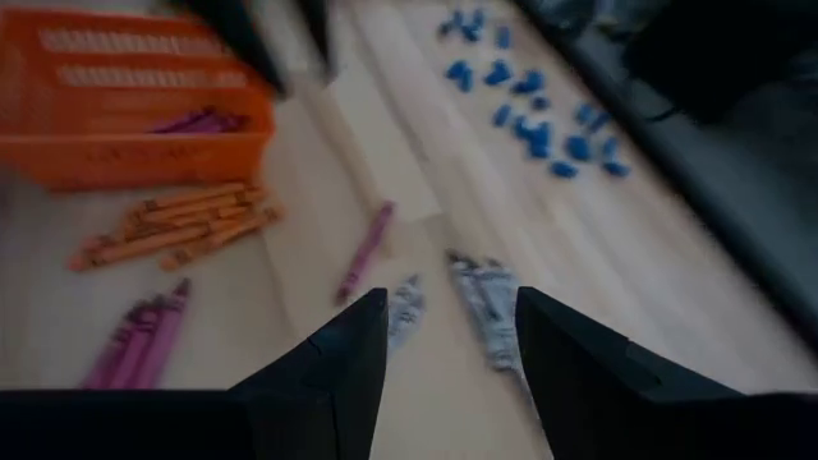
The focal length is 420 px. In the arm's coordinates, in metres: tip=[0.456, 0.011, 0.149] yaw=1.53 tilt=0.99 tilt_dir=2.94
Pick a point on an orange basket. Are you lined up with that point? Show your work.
Orange basket: at (106, 76)
Spot straight below the gripper: (364, 419)
Offset right in the image ≈ -0.205 m
Offset up in the image ≈ 0.212 m
Image right, in the arm's axes = (cos(yaw), sin(yaw)) = (cos(1.53), sin(1.53)) = (0.041, 0.999)
Image up, in the arm's axes = (-sin(yaw), cos(yaw)) = (-0.999, 0.041)
Move = offset right × image right + offset up × image up = -0.205 × (0.041, 0.999) + 0.212 × (-0.999, 0.041) = (-0.220, -0.196) m
Goal = tip + move = (0.456, 0.011) + (-0.220, -0.196) = (0.236, -0.185) m
Length of the move = √((-0.220)² + (-0.196)²) = 0.295 m
Lined up (within 0.02 m)? 0.295 ≥ 0.02, so no
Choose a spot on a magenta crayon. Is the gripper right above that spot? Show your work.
Magenta crayon: at (373, 238)
Spot straight below the gripper: (364, 419)
Offset right in the image ≈ -0.003 m
Offset up in the image ≈ 0.117 m
Image right, in the arm's axes = (cos(yaw), sin(yaw)) = (cos(1.53), sin(1.53)) = (0.041, 0.999)
Image up, in the arm's axes = (-sin(yaw), cos(yaw)) = (-0.999, 0.041)
Move = offset right × image right + offset up × image up = -0.003 × (0.041, 0.999) + 0.117 × (-0.999, 0.041) = (-0.117, 0.002) m
Goal = tip + move = (0.456, 0.011) + (-0.117, 0.002) = (0.339, 0.013) m
Length of the move = √((-0.117)² + 0.002²) = 0.117 m
Lined up (within 0.02 m)? 0.117 ≥ 0.02, so no
